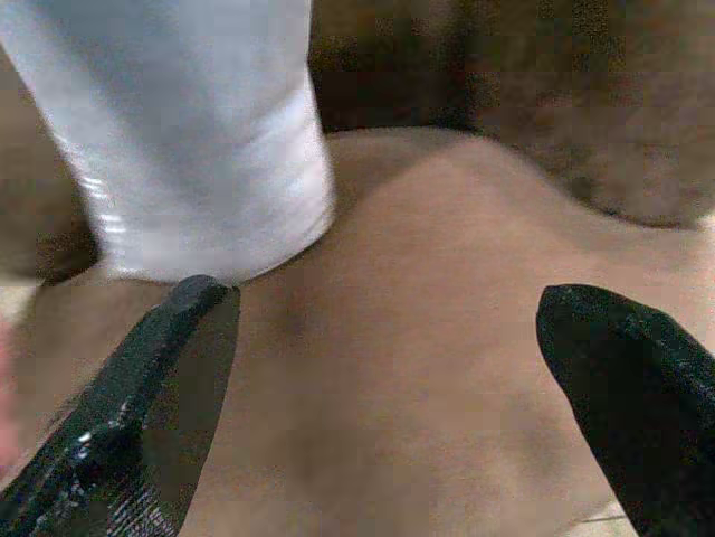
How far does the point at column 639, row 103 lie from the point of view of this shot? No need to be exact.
36 cm

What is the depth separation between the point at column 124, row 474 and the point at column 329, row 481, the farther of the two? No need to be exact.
27 cm

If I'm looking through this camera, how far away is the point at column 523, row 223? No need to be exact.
43 cm

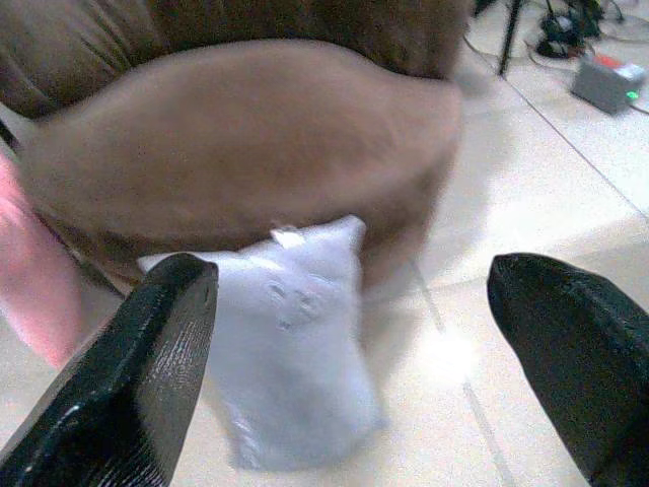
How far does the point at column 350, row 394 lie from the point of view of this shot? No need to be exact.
61 cm

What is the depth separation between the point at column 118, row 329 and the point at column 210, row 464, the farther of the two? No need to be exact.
63 cm

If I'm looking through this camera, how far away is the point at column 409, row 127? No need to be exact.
63 cm

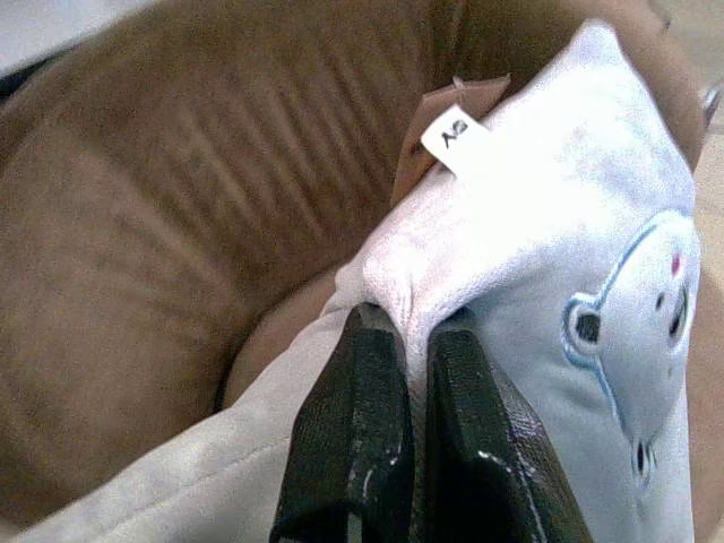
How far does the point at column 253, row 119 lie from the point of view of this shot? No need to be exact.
56 cm

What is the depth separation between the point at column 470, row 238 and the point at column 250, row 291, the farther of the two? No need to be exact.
53 cm

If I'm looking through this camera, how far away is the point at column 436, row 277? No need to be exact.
9 cm

